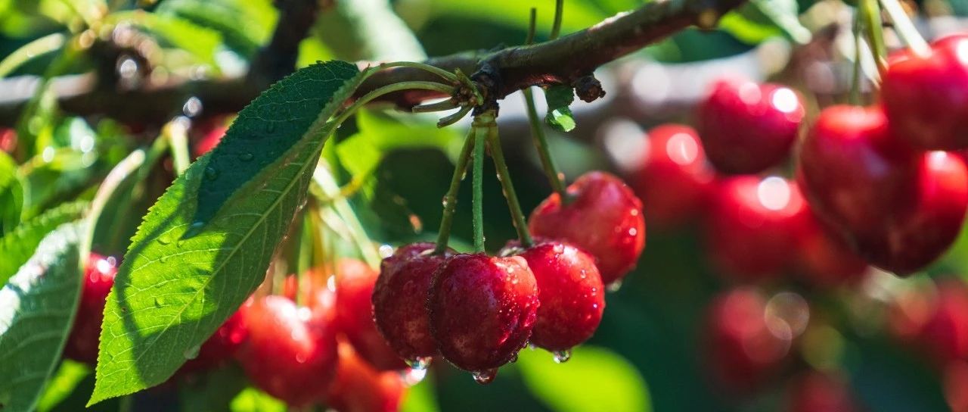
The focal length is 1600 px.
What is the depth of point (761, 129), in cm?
41.1
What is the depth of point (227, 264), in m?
0.286
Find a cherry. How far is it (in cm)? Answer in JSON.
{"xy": [482, 311], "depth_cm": 28.7}
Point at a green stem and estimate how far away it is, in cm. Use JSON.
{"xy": [479, 180], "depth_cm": 29.5}
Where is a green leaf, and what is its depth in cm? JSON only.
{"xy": [218, 254], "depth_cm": 28.5}
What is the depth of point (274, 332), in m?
0.348
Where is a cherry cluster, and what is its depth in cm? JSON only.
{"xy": [514, 284], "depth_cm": 29.0}
